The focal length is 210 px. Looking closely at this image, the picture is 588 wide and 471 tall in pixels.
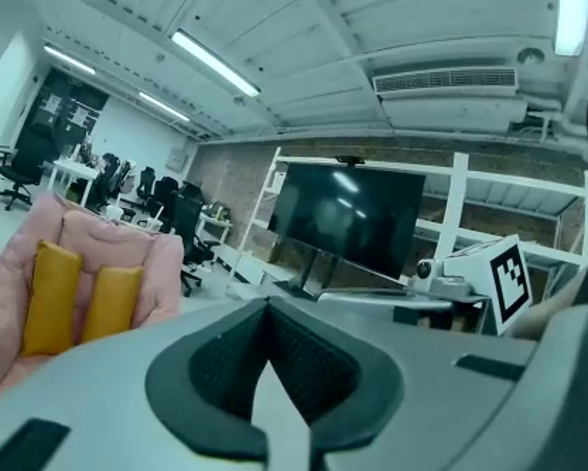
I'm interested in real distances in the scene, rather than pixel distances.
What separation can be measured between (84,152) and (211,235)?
104.63 inches

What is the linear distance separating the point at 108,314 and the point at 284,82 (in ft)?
9.391

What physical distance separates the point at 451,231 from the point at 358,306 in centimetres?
142.7

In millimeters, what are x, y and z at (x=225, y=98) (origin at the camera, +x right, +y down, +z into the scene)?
(-1173, -2396, 3091)

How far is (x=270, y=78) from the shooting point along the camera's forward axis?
7.435ft

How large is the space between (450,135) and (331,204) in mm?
1504

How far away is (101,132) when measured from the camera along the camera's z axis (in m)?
3.025

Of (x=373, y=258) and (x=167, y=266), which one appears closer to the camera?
(x=167, y=266)

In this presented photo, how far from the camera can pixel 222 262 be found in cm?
339.7

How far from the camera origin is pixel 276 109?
301.5 centimetres

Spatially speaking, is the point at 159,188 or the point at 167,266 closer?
the point at 167,266

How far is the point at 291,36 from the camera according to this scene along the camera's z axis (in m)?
1.505

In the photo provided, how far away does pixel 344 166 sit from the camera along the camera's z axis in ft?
5.259

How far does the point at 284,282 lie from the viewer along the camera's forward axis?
5.922 ft

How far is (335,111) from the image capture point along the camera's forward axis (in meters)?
2.554

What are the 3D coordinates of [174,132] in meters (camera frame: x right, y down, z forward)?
(-2.727, -2.319, 3.992)

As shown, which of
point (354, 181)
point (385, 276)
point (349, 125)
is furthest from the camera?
point (349, 125)

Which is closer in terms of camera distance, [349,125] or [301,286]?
[301,286]

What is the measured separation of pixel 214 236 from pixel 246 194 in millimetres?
923

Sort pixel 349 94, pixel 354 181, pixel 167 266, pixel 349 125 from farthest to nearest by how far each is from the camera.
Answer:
pixel 349 125
pixel 349 94
pixel 354 181
pixel 167 266

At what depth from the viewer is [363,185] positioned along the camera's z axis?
1479 millimetres

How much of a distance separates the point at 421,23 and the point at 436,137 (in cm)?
116.4

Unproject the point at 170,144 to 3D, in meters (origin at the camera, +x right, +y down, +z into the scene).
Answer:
(-2.789, -1.994, 3.988)
